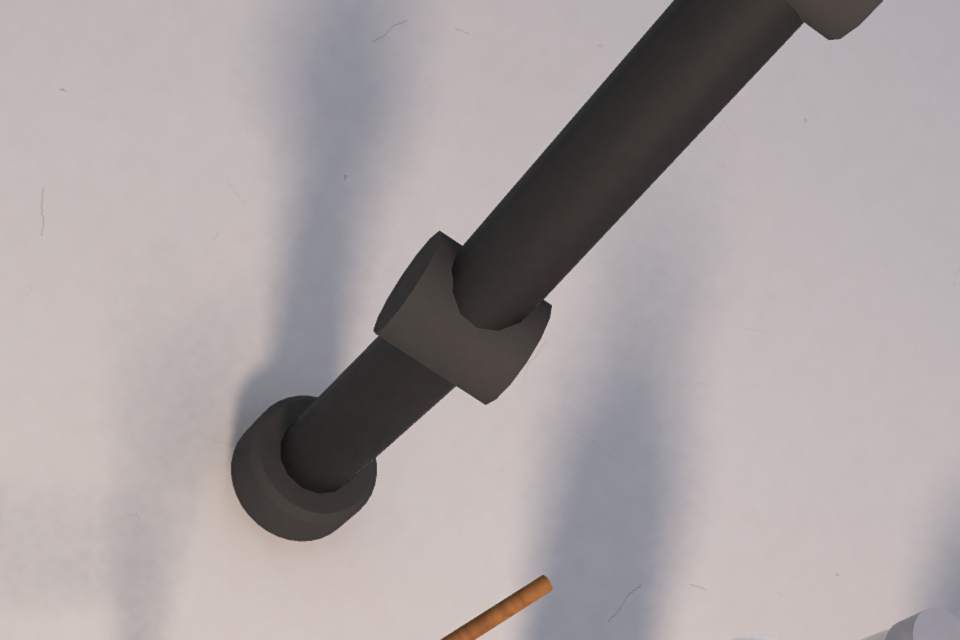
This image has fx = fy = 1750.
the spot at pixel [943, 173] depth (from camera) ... 1.290 meters
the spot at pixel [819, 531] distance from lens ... 1.080 meters
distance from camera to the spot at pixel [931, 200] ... 1.270 meters
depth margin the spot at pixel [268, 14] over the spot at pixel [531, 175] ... 0.350 meters
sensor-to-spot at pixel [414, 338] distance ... 0.746 meters
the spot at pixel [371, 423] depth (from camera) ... 0.817 meters
